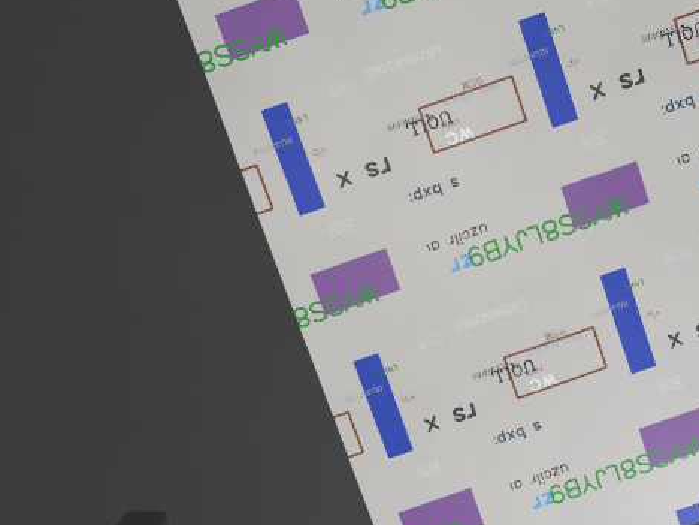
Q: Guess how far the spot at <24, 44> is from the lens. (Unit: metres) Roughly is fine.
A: ~0.40m
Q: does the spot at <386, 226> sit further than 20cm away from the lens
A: yes
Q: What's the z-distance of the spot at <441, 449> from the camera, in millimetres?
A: ~409mm
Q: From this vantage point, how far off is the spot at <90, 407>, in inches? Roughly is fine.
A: ~16in
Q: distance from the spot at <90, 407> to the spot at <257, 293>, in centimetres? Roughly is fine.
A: ~9cm
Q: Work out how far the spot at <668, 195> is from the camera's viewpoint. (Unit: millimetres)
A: ~391mm
